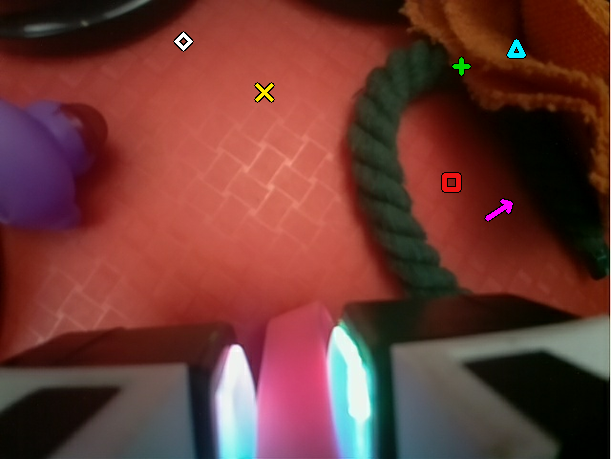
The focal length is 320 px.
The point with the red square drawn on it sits 90 mm from the camera.
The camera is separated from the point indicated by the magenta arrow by 92 mm.
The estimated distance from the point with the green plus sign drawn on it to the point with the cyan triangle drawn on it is 17 mm.
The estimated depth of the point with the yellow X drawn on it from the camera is 86 mm.
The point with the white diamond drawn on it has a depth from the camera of 85 mm.
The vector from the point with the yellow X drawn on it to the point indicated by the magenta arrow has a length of 80 mm.
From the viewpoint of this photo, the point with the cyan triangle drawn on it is 76 mm away.
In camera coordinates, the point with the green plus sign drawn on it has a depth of 76 mm.
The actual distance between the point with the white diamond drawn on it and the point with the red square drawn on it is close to 86 mm.
